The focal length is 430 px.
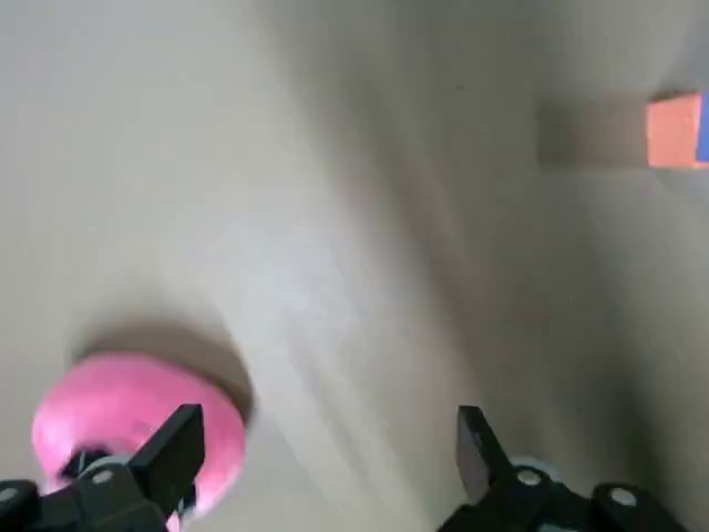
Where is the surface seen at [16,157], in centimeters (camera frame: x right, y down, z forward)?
(-32.8, -11.0, 41.0)

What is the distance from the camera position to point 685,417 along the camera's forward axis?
55.0 centimetres

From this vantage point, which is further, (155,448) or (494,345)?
(494,345)

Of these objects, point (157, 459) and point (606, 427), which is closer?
point (157, 459)

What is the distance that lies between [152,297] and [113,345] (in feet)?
0.242

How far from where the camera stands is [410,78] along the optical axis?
16.30 inches

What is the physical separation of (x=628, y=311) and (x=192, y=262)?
1.635 ft

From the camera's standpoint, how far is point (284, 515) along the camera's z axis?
21.66 inches

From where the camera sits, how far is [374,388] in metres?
0.508

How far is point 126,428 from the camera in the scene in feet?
1.161

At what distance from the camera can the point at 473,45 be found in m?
0.408

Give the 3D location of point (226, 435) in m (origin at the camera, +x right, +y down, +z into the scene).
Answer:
(-0.129, 0.162, 0.427)

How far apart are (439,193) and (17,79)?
41.2 centimetres

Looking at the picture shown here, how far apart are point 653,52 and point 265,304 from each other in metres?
0.467

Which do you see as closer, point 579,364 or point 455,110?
point 455,110

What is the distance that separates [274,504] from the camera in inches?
21.41

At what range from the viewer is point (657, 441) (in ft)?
1.821

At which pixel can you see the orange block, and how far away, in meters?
(670,132), 0.423 meters
